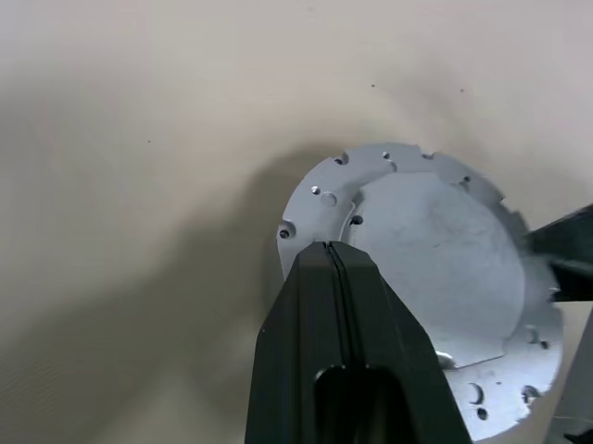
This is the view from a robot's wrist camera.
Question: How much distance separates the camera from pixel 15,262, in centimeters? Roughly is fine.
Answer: 10 cm.

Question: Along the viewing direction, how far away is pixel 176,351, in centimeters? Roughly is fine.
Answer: 11 cm.

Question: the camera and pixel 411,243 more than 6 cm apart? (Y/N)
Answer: Y.

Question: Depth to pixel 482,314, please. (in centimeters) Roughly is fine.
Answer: 11 cm.

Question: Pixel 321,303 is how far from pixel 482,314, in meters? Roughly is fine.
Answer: 0.07 m.

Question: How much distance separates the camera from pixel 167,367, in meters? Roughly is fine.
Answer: 0.10 m.

